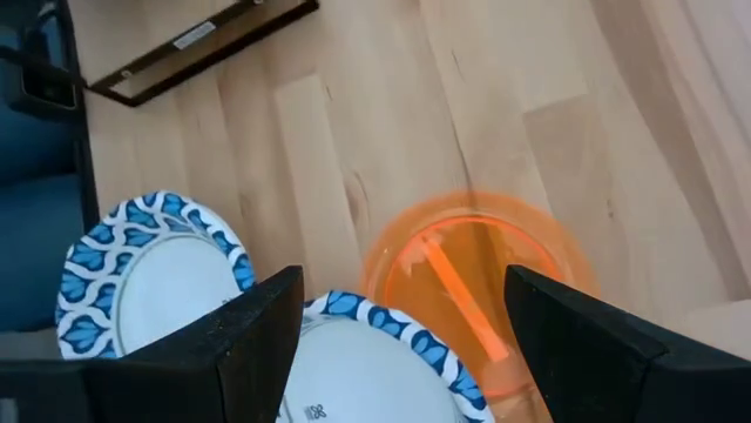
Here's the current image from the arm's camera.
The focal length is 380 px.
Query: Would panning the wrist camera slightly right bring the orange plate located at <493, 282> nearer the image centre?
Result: yes
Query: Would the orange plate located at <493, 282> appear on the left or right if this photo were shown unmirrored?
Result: right
